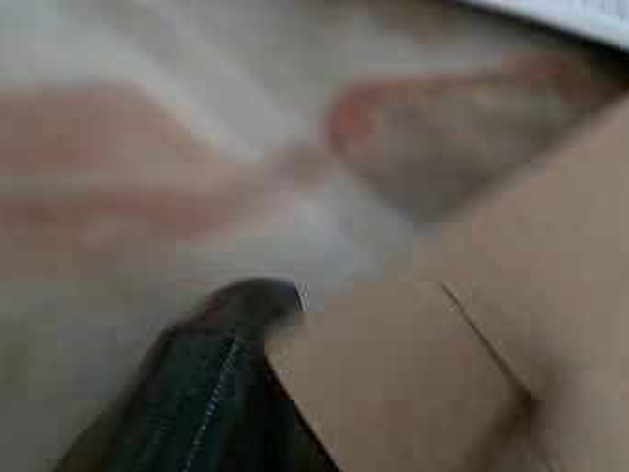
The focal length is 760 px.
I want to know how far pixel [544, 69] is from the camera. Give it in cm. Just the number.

16.0

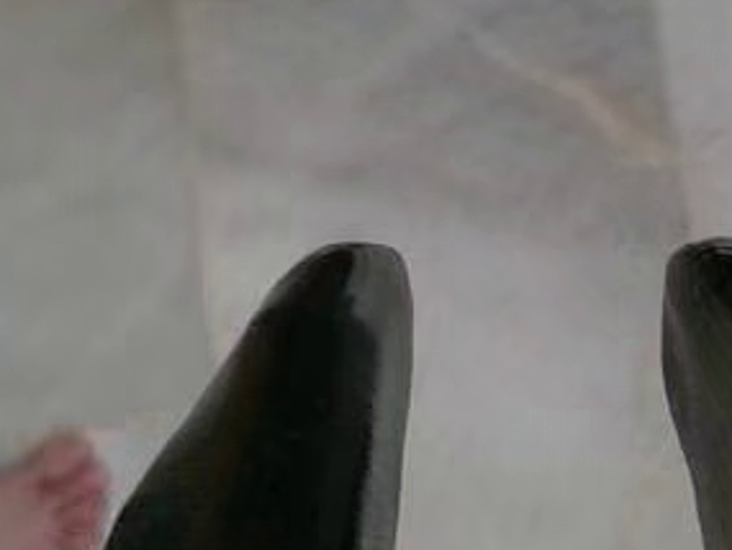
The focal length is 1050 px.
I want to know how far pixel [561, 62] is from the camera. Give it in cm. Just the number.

65.2

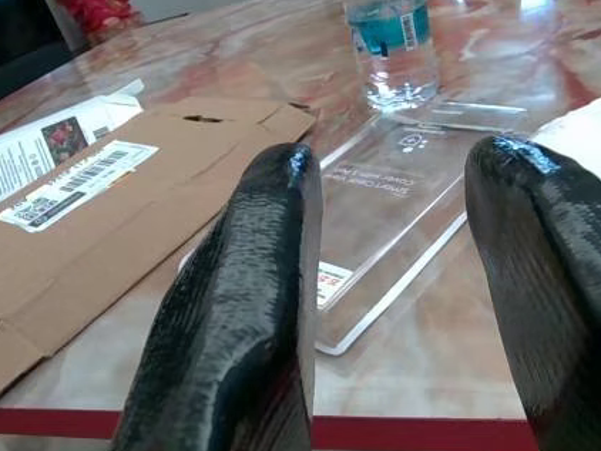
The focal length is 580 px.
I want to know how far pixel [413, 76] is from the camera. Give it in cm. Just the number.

36.1

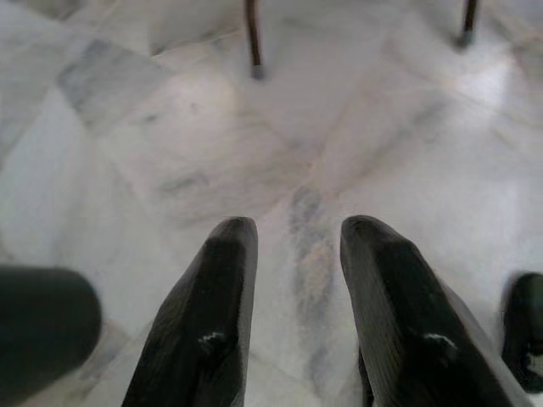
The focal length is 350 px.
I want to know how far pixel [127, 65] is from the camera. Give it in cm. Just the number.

81.9

